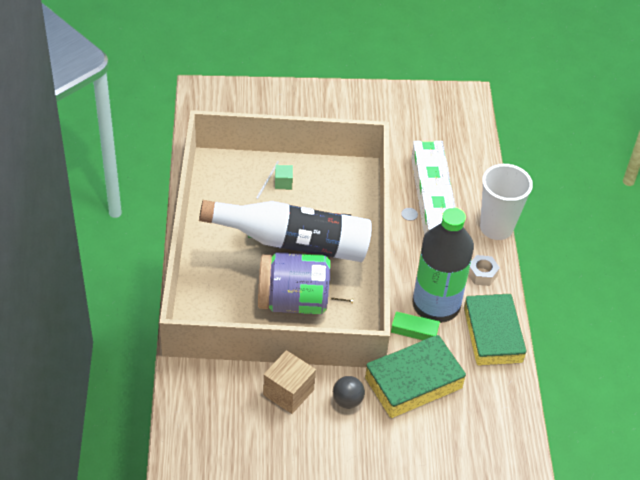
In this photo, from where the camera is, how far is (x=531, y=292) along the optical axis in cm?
275.4

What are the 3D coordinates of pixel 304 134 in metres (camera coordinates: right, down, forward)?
(-0.024, -0.161, 1.891)

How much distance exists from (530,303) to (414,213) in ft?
3.128

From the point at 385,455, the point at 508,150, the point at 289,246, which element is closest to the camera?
the point at 385,455

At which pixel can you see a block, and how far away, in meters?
(283,177), 1.852 meters

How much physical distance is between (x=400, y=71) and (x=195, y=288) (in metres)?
1.599

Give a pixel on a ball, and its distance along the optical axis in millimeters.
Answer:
(348, 392), 1598 millimeters

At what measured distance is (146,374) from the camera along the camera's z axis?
2563 millimetres

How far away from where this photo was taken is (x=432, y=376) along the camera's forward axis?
5.339 ft

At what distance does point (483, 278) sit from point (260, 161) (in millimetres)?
396

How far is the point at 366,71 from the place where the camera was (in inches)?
126.11

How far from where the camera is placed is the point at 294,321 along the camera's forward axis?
1.712 meters

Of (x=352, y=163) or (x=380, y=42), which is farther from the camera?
(x=380, y=42)

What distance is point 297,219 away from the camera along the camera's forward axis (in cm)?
167.4

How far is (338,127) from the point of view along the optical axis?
1.878 m

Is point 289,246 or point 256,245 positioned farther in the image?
point 256,245

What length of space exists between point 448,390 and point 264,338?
0.830ft

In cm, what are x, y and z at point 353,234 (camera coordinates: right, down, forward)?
(4.6, -0.7, 168.5)

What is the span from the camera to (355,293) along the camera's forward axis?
5.740 ft
